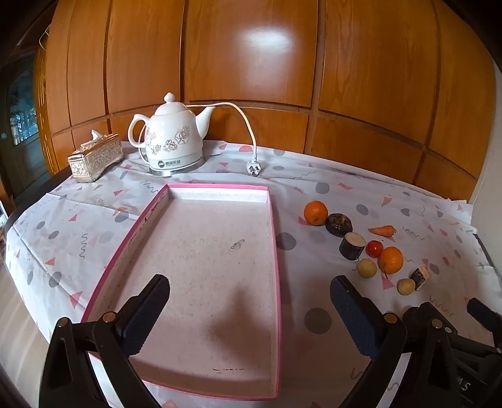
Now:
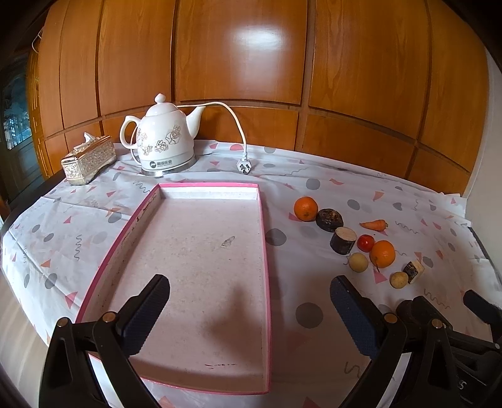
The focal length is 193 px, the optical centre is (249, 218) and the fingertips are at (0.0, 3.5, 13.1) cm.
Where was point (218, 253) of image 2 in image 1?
[227, 256]
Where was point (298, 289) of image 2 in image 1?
[307, 294]
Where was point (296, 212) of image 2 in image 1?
[306, 216]
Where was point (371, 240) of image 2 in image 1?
[380, 246]
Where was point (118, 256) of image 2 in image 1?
[124, 256]
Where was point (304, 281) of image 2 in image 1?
[313, 286]
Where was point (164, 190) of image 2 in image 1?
[173, 191]
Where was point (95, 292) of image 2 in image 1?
[101, 293]
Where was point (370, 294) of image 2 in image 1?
[377, 300]
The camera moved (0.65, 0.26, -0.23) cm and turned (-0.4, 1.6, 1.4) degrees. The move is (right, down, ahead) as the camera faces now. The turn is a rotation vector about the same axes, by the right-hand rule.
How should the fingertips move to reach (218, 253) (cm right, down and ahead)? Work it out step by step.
Same point in image 1: (227, 256)
Lens distortion: small
With the camera's turn undone = (227, 256) rotated by (0.4, -1.6, -1.4) degrees = (222, 255)
Shift in x = 222 − 218 = 4 px, too small to triangulate
Depth by eye ≈ 23.7 cm
Right of the camera = (x − centre x) × depth / focal length = (218 − 249) × 23.7 / 193 = -3.8 cm
Down from the camera = (y − centre y) × depth / focal length = (253 − 218) × 23.7 / 193 = 4.3 cm
From the fingertips = (right, down, depth) − fingertips = (-3.8, 4.3, 23.7) − (0.0, 3.5, 13.1) = (-3.8, 0.8, 10.6) cm
Between the fingers? no
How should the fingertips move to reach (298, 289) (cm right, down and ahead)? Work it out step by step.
Same point in image 1: (307, 294)
Lens distortion: small
With the camera's turn undone = (307, 294) rotated by (0.4, -1.6, -1.4) degrees = (303, 290)
Shift in x = 303 − 298 = 5 px, too small to triangulate
Depth by eye ≈ 20.2 cm
Right of the camera ≈ 5.6 cm
Down from the camera ≈ 8.0 cm
From the fingertips = (right, down, depth) − fingertips = (5.6, 8.0, 20.2) − (0.0, 3.5, 13.1) = (5.6, 4.5, 7.1) cm
Between the fingers? no
